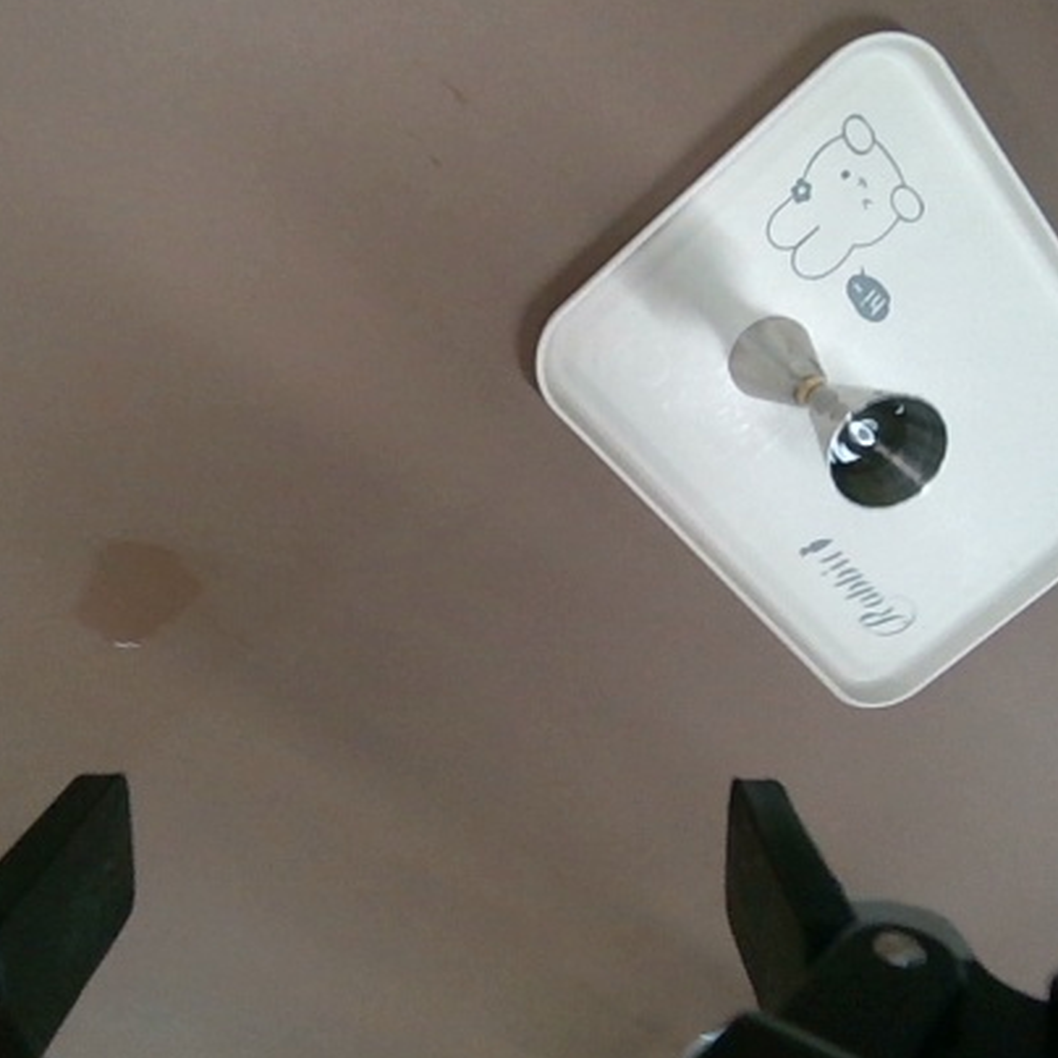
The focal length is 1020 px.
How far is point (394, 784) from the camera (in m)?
0.56
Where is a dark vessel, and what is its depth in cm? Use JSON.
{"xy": [875, 446], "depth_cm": 37.6}
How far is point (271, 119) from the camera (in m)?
0.41
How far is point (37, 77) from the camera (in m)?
0.39
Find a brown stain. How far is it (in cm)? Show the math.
Pixel: (140, 590)
Edges: (89, 571), (178, 615)
Span in the image = √((178 − 89)² + (615 − 571)²) = 99 px
Real span ≈ 4.7 cm
Distance from the camera = focal length × real span / span in the image = 1020 × 4.7 / 99 = 48.4 cm
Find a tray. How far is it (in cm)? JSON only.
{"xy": [1038, 522], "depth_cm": 54.2}
